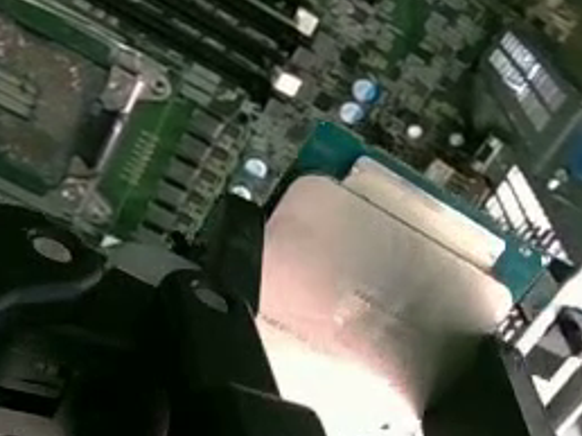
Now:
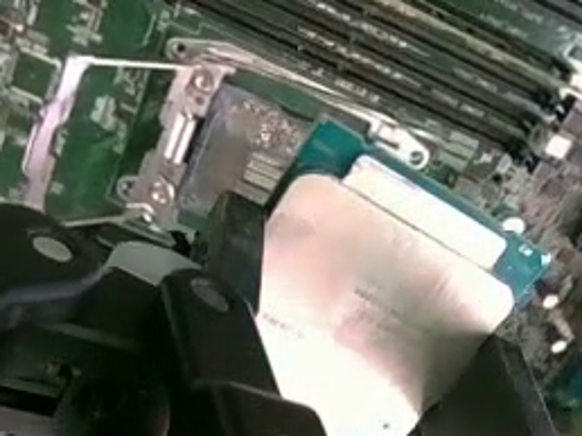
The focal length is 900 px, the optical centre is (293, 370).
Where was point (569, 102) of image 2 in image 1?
[302, 41]
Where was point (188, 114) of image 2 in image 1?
out of view
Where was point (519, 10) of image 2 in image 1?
out of view
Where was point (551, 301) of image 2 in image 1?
hidden
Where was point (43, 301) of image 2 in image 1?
on the gripper
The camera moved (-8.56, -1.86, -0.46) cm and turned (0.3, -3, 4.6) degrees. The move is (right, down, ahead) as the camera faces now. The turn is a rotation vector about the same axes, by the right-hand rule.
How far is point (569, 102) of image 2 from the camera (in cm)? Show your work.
Same point in image 1: (302, 41)
Lens distortion: small
With the camera's turn undone = (302, 41) rotated by (-0.3, 3, -4.6) degrees = (323, 44)
Shift in x = 323 - 569 = -246 px
Pixels from centre = 323 - 293 = 30 px
Depth = (focal length · move right - pixels from centre · move ahead) / shift = (900 · (-8.56) - 30 · (-0.46)) / (-246) = (-7704 - (-13.8)) / (-246) = -7690.2 / (-246) = 31.3 cm
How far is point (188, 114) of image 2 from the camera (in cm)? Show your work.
Same point in image 1: out of view, so can't triangulate
Depth by eye ≈ 32.2 cm
